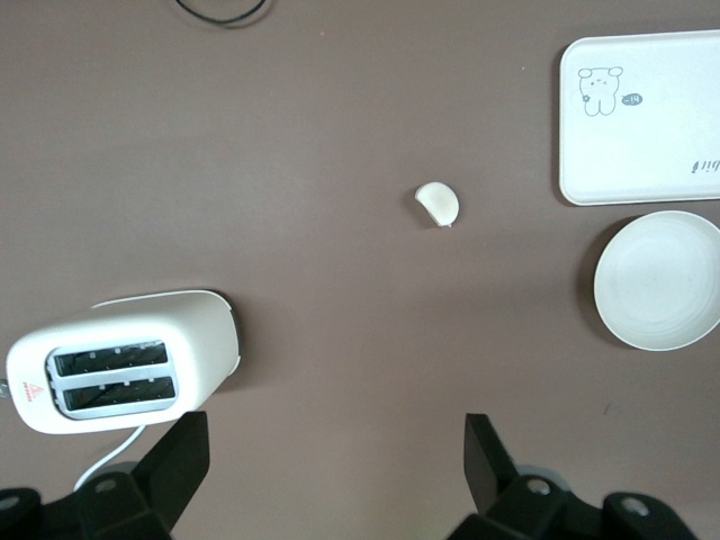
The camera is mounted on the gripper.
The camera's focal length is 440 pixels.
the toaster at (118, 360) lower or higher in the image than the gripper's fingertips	higher
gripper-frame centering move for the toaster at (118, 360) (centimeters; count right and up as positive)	-27.9, -6.9
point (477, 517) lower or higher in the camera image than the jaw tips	lower
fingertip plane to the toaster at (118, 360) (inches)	13.4
